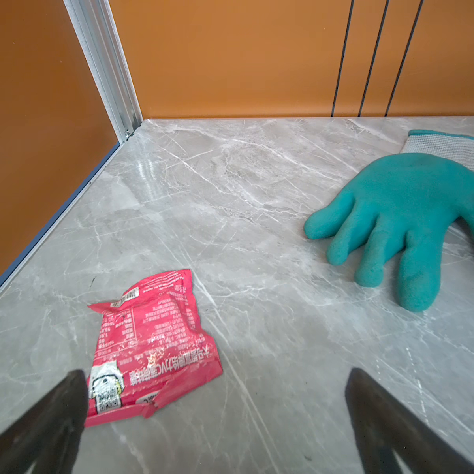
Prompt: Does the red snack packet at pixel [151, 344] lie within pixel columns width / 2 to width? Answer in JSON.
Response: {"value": "no"}

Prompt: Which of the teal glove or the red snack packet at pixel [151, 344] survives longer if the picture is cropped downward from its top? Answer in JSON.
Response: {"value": "the red snack packet"}

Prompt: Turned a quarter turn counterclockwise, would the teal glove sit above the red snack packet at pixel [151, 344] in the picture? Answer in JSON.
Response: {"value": "yes"}

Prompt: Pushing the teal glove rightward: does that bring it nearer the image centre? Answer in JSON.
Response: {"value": "no"}

